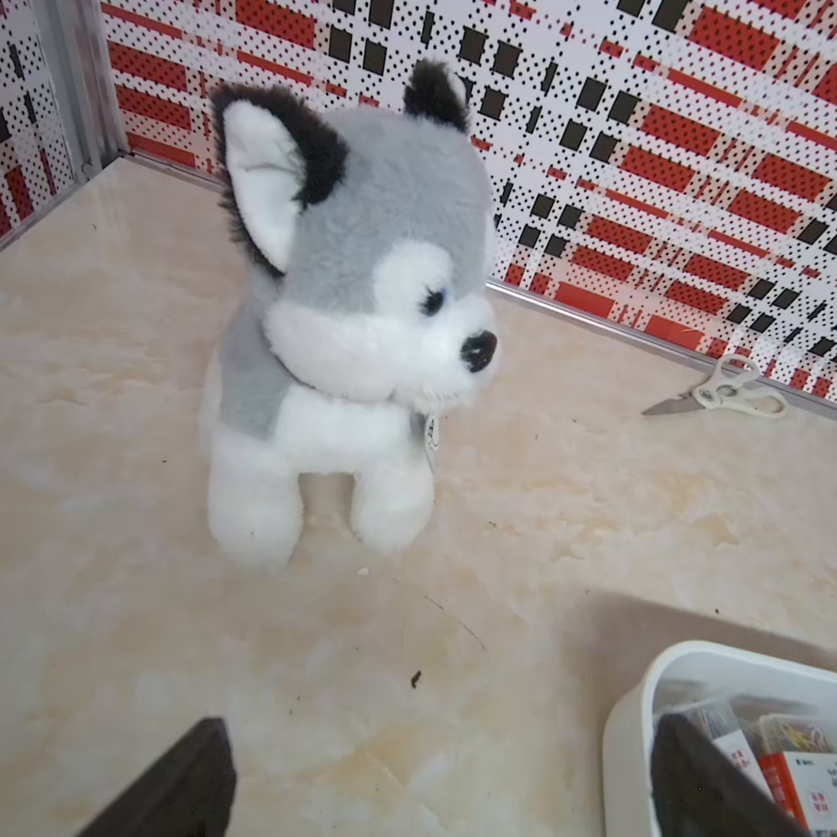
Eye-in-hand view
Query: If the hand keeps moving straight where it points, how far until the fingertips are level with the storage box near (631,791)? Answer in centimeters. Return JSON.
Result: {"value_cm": 8.8}
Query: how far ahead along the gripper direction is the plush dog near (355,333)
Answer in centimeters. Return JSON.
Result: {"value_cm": 13.3}
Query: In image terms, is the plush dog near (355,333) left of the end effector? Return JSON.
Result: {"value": true}
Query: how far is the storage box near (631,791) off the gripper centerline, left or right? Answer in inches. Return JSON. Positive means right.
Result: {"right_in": 3.6}
